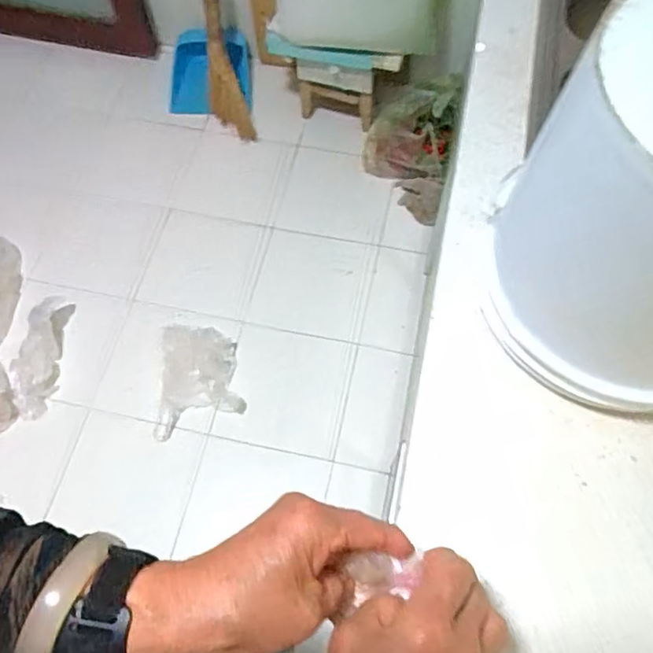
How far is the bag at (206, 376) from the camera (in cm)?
141.2
